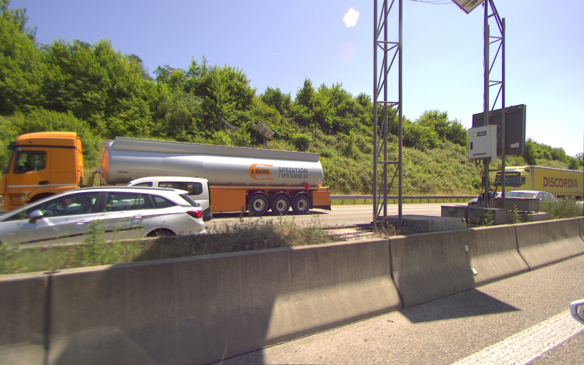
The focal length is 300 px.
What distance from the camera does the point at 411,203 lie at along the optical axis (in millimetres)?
26114

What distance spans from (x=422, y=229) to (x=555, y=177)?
40435 millimetres

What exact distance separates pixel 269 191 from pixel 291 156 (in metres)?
2.45

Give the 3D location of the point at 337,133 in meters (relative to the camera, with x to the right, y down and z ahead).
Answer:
(5.81, -6.60, 39.90)

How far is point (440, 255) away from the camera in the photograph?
4520 mm

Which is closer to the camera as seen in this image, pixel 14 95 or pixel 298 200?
pixel 298 200

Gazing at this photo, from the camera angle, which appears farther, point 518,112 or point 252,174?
point 252,174

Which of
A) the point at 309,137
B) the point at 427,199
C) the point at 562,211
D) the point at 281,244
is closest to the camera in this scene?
the point at 281,244

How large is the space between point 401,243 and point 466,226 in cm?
186

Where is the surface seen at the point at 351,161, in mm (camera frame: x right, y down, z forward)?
(6760, -2589, 35184)

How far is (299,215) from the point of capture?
15094mm

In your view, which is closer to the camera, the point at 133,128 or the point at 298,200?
the point at 298,200

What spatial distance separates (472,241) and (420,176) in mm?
35471

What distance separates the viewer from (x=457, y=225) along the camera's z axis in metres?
5.31

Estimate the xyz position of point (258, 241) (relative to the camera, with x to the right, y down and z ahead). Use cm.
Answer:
(-42, 63, 349)

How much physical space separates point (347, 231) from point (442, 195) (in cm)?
3278

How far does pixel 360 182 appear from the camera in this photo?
108 feet

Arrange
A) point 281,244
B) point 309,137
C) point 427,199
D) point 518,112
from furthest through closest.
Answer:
1. point 309,137
2. point 427,199
3. point 518,112
4. point 281,244

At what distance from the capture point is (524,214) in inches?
265

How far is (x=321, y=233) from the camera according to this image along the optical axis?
150 inches

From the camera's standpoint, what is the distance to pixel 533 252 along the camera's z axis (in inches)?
238

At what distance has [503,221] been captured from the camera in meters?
6.75

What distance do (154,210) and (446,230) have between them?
5370 millimetres
